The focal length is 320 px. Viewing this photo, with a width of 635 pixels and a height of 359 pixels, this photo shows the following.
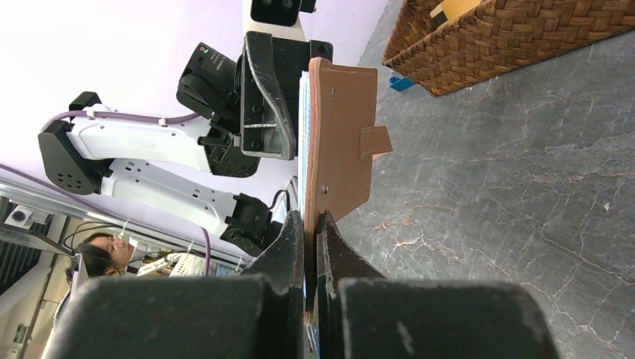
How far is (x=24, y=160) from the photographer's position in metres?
0.744

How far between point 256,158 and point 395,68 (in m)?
0.193

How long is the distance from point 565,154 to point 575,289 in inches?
3.46

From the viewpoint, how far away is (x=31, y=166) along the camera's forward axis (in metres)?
0.748

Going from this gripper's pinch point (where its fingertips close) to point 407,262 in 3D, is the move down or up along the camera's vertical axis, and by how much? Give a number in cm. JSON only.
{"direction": "down", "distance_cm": 6.4}

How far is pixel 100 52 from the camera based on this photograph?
27.88 inches

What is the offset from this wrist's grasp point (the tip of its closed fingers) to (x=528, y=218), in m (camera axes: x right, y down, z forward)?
(0.148, 0.009, 0.072)

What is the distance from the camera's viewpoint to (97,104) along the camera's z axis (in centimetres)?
44.1

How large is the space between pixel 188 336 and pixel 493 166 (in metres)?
0.286

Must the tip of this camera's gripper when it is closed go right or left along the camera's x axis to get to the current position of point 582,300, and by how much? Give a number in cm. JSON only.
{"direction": "right", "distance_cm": 14.6}

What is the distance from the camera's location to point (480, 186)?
0.887ft

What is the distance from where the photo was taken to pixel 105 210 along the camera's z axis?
0.814 m

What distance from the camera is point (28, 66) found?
0.687 metres

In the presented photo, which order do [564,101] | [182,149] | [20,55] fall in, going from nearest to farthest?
1. [564,101]
2. [182,149]
3. [20,55]

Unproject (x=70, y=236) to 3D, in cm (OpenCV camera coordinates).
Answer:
(-62.9, 14.4, 82.3)

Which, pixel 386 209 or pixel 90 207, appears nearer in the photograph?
pixel 386 209

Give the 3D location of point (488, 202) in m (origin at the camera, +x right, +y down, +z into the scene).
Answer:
(0.138, 0.017, 0.257)

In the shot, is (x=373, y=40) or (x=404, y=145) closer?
(x=404, y=145)

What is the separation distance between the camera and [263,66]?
25.1 centimetres

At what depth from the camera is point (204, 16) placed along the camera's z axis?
28.58 inches

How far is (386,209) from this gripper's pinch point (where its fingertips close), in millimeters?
259

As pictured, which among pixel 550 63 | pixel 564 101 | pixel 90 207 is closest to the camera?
pixel 564 101

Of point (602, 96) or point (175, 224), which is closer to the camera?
point (602, 96)

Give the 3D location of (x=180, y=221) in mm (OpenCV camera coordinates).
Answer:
(-361, 108, 864)

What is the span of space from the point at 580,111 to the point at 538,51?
2.46 inches

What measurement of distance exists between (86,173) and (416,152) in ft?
1.446
